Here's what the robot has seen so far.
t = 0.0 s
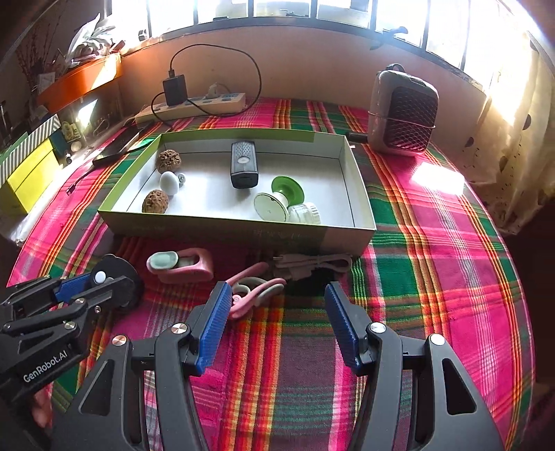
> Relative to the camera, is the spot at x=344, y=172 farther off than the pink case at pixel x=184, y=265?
yes
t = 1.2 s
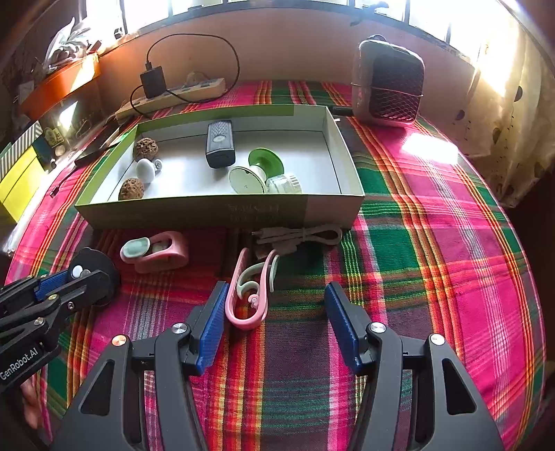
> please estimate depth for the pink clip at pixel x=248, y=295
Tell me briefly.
Close to 12.5 centimeters.
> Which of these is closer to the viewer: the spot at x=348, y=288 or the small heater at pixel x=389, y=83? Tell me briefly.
the spot at x=348, y=288
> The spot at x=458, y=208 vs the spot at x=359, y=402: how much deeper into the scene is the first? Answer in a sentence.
It's 8.4 centimeters farther away.
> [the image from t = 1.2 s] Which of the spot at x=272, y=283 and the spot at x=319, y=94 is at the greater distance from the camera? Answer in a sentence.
I think the spot at x=319, y=94.
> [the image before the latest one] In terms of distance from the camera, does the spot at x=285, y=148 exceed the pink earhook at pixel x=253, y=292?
yes
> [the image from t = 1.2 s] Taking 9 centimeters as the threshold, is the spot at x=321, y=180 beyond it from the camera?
yes
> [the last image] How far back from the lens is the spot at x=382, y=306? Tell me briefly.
11.8 centimeters.
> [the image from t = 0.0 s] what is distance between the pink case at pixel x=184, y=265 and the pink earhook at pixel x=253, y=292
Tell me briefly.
5.2 centimeters or so.
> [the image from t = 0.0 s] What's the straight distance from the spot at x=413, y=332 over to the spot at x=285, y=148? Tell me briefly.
Straight line: 23.8 centimeters.
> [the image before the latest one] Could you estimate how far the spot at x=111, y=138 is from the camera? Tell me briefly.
35.1 centimeters or so.
